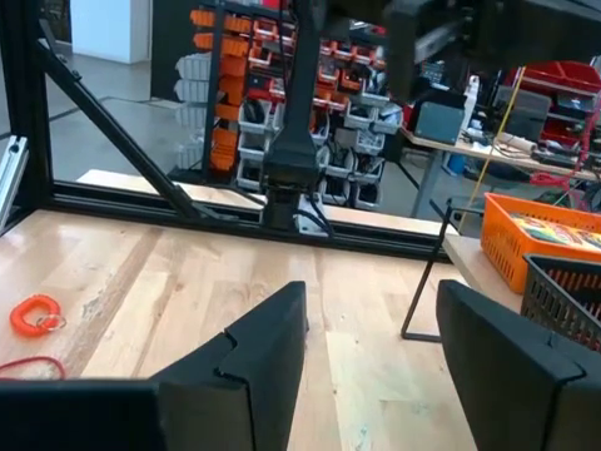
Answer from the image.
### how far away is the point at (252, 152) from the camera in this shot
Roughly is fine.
It's roughly 223 centimeters from the lens.

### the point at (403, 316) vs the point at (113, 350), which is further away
My answer is the point at (403, 316).

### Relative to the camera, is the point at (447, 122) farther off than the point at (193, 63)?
Nope.

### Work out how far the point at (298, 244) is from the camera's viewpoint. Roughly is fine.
Somewhere near 67 centimeters.

